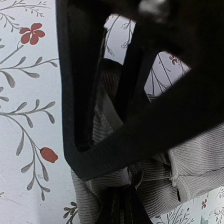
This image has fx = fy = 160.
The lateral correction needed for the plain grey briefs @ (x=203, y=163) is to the right.
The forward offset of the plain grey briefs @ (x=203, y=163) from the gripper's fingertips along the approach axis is 2.6 cm.
